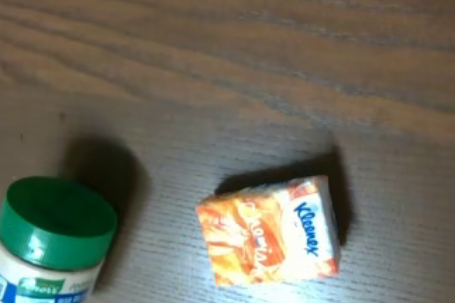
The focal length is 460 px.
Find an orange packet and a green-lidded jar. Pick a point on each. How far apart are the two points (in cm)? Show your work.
Orange packet: pixel (268, 223), depth ≈ 24.5 cm
Green-lidded jar: pixel (55, 226), depth ≈ 25.6 cm
Difference across the image ≈ 11.9 cm
Depth difference = 25.6 - 24.5 = 1.1 cm
Straight-line distance = √(difference across the image² + depth difference²) = √(11.9² + 1.1²) = 12.0 cm
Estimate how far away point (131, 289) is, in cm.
32.0
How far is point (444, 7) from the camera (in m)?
0.222
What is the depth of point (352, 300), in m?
0.276
